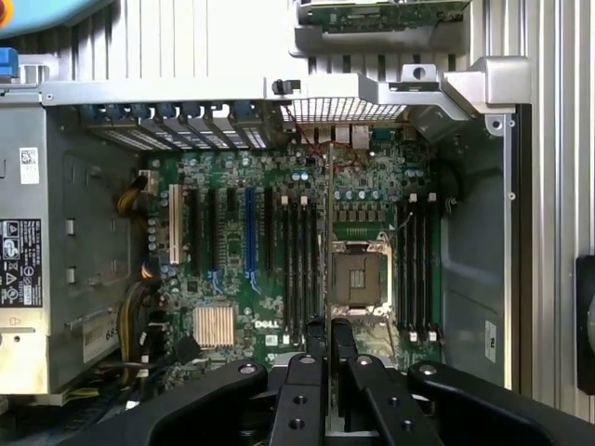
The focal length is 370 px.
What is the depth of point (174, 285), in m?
0.41
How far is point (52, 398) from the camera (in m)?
0.33
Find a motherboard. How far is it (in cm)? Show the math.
Pixel: (243, 222)
Edges: (146, 264), (439, 243)
Span in the image = sqrt((439 - 146)**2 + (264 - 243)**2) = 294 px
True span ~ 31.5 cm
Distance = focal length * true span / span in the image = 370 * 31.5 / 294 = 39.6 cm
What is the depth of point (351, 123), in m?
0.37
